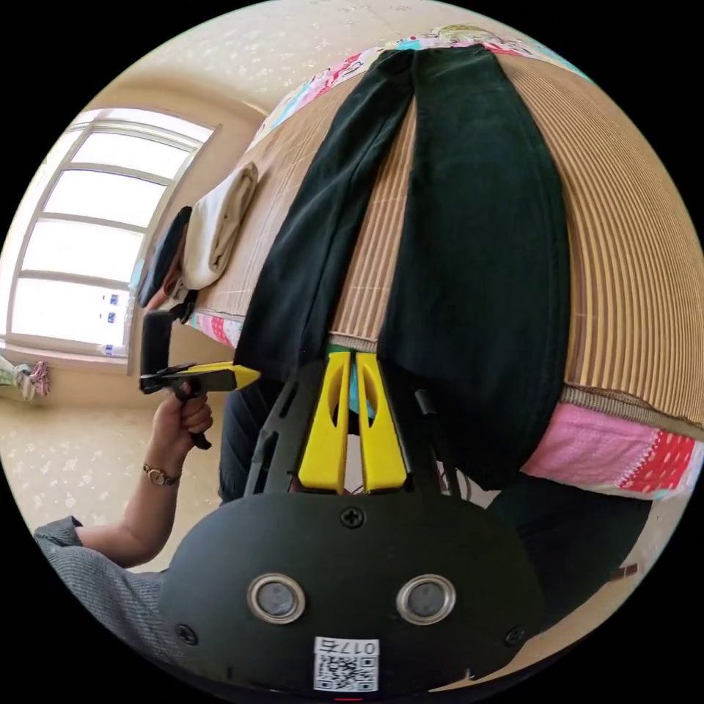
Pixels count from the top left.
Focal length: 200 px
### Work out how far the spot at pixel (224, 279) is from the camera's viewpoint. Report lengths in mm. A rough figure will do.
434 mm.

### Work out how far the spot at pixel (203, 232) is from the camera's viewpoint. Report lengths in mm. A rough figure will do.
467 mm.

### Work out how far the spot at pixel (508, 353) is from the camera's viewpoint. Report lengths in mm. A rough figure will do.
109 mm.

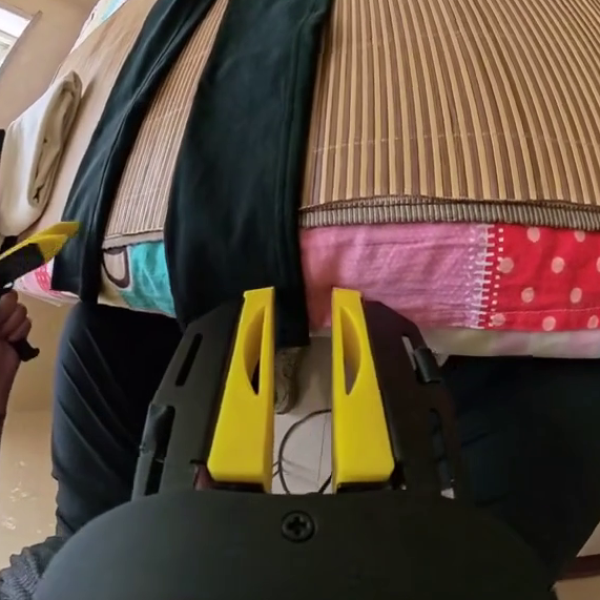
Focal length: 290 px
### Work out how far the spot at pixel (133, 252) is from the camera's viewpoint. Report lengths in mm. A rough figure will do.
281 mm.

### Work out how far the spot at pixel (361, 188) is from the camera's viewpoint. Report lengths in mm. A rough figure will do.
174 mm.

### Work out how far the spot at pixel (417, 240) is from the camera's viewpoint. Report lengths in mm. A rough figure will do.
162 mm.

